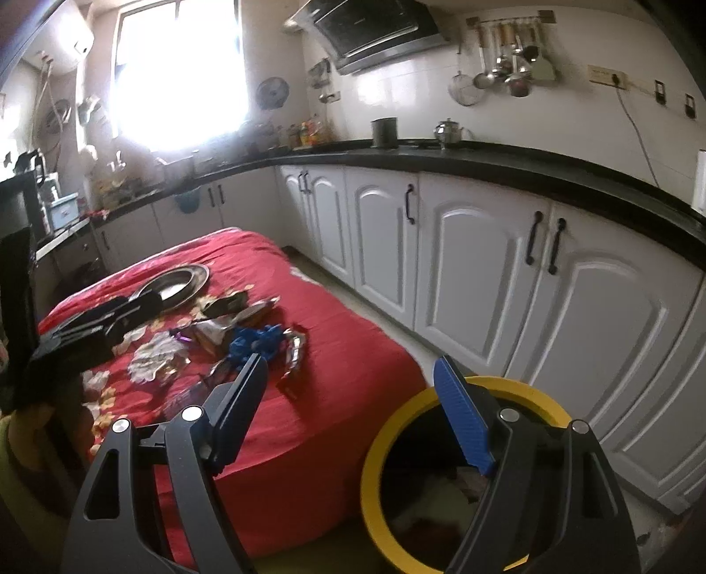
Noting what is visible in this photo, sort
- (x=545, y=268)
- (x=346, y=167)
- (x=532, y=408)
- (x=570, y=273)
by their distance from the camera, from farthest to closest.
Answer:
(x=346, y=167), (x=545, y=268), (x=570, y=273), (x=532, y=408)

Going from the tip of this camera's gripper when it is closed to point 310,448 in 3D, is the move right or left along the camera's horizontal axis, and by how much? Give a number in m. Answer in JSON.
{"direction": "left", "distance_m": 0.039}

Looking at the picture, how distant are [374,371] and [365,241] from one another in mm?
852

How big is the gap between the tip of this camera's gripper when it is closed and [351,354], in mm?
190

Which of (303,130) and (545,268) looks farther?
(303,130)

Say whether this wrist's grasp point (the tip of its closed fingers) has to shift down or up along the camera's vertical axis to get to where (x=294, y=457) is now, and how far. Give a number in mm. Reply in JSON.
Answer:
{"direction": "down", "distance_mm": 119}

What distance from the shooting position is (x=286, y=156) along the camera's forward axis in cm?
142.5

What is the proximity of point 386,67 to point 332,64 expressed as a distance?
2.114ft

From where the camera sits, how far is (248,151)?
187.8 centimetres

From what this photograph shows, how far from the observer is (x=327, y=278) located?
5.203ft

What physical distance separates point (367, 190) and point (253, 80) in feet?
5.816

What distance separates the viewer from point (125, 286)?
50.5cm

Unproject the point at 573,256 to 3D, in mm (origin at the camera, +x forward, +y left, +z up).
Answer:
(425, -468, 70)

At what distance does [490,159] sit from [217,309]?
2.368 ft

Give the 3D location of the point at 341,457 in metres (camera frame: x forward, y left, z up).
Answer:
(0.237, 0.010, -0.169)

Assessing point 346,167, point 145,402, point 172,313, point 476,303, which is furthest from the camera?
point 346,167

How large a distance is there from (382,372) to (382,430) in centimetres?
6.8

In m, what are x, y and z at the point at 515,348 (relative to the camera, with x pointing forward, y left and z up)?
(0.641, -0.456, -0.161)

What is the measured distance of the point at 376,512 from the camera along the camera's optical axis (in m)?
0.196

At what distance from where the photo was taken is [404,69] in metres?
1.108

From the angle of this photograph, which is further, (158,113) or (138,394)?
(158,113)

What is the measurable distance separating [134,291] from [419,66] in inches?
61.18

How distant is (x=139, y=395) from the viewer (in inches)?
10.00

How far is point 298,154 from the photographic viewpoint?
1316 millimetres

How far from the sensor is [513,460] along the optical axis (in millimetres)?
52

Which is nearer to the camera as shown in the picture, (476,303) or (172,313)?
(172,313)

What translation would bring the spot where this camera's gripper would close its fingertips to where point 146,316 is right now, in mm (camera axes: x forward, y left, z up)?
(25, 149, 18)
